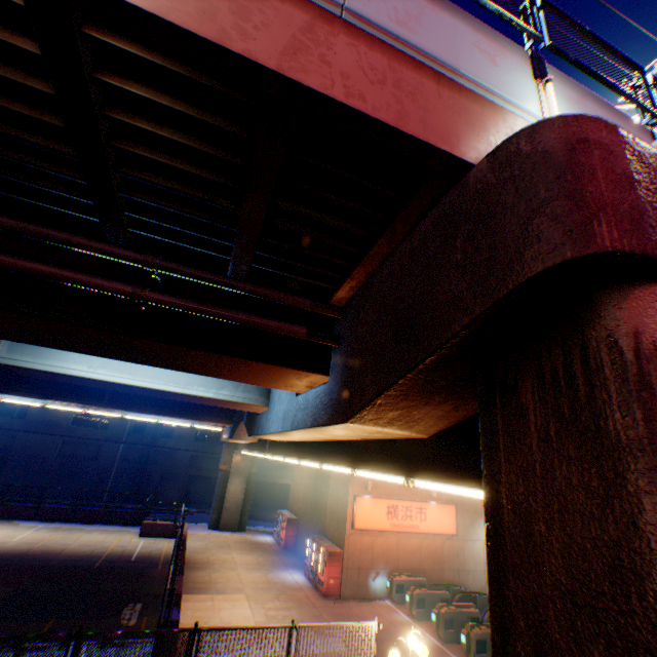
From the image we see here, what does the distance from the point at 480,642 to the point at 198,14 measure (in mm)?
18248

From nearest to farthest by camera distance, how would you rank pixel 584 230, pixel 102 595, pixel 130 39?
pixel 584 230 < pixel 130 39 < pixel 102 595

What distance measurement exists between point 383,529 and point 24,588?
53.0 feet

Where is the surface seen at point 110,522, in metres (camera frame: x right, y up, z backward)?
(-16.53, -14.66, -24.89)

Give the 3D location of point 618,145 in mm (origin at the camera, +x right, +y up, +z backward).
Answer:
(2252, 1423, -2551)

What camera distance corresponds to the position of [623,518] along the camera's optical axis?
6.29 feet

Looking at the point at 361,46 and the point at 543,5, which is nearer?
the point at 361,46

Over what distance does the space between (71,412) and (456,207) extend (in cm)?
4354

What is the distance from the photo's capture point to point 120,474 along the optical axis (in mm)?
35281

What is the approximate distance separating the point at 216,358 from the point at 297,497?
24319 mm

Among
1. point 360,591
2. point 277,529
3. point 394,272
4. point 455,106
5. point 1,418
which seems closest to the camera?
point 455,106

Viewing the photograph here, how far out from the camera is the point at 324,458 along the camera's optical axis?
8.88m

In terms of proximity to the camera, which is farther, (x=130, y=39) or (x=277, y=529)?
(x=277, y=529)

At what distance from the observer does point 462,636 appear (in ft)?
40.4

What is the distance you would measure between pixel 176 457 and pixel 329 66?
4150 centimetres

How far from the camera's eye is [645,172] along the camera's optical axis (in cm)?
256

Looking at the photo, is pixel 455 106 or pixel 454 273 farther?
pixel 455 106

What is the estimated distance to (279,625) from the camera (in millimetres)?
8617

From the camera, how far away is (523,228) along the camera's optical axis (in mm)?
2465

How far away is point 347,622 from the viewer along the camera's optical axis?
9.16 meters

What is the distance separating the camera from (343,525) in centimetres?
1781

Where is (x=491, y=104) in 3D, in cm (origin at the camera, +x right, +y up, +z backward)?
(184, 254, -372)

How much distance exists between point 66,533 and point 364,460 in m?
25.2
